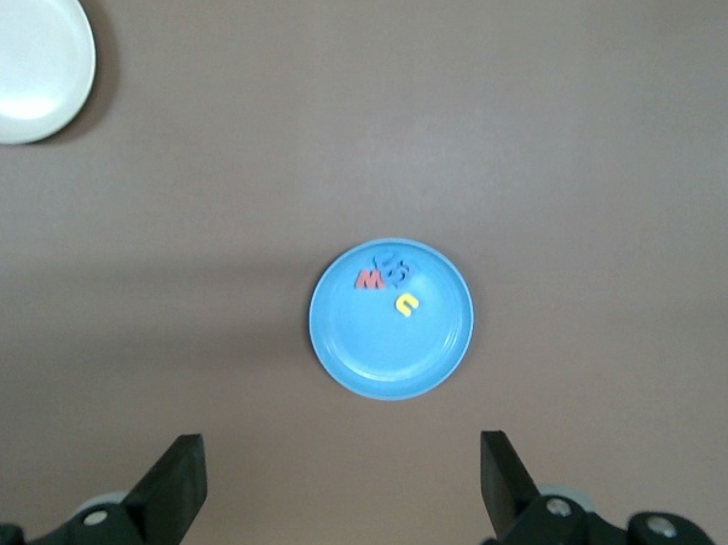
<question>Check whether the distance from the camera to point [380, 486] exceeds 0.29 metres.
Options: Yes | No</question>
<answer>Yes</answer>
<question>Can you tell how far point [668, 506] is from the camera?
Options: 0.956 metres | 0.627 metres</question>
<answer>0.627 metres</answer>
<question>Tell me the distance from the viewpoint to point [481, 16].
Options: 0.282 metres | 0.077 metres | 0.147 metres | 0.539 metres</question>
<answer>0.539 metres</answer>
<question>What's the distance to point [657, 187] from the camera position?
Options: 1.169 metres | 0.569 metres | 2.401 metres</question>
<answer>0.569 metres</answer>
<question>please estimate depth for point [386, 181]
Options: 0.291 metres | 0.563 metres</question>
<answer>0.563 metres</answer>
<question>distance camera point [504, 119]
Options: 0.393 metres | 0.555 metres | 0.197 metres | 0.278 metres</question>
<answer>0.555 metres</answer>
<question>How far is point [386, 181] from point [481, 16]?
Options: 0.222 metres | 0.101 metres | 0.046 metres | 0.488 metres</question>
<answer>0.222 metres</answer>
